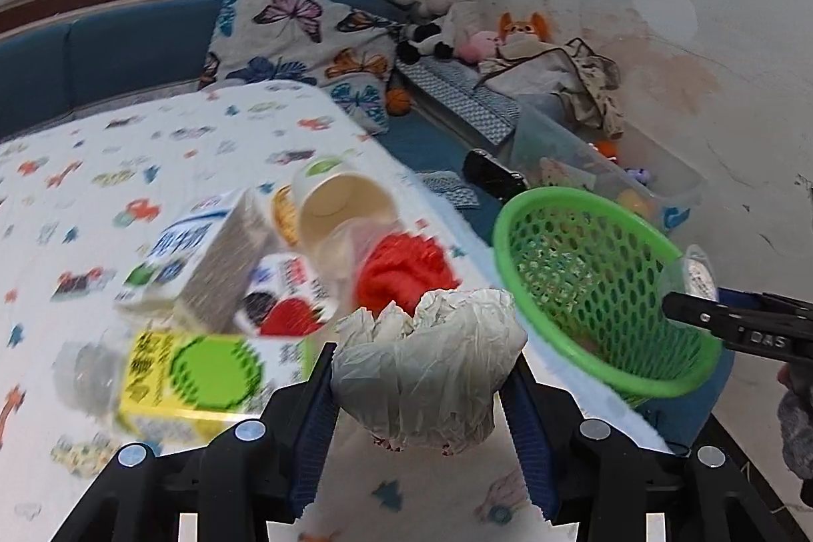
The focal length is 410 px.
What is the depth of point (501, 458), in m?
0.220
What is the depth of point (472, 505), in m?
0.195
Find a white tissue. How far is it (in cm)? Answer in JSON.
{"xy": [421, 379], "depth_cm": 9.9}
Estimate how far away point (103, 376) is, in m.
0.175
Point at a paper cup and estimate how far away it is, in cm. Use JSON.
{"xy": [332, 192], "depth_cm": 24.2}
